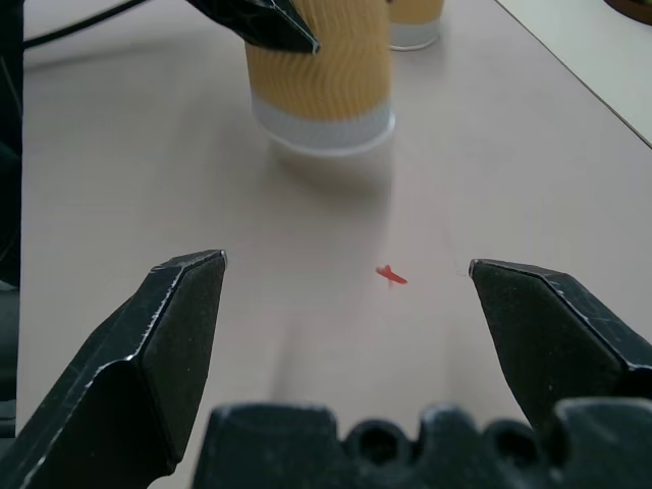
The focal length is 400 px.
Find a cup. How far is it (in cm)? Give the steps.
Pixel: (322, 102)
Opposite edges: (249, 82), (391, 74)
Size in pixels = √((391 - 249)² + (82 - 74)²) = 142 px
Real size ≈ 6.8 cm
Depth = focal length × real size / size in pixels = 400 × 6.8 / 142 = 19.2 cm
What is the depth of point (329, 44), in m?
0.168
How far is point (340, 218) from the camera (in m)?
0.210
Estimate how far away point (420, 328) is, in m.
0.175
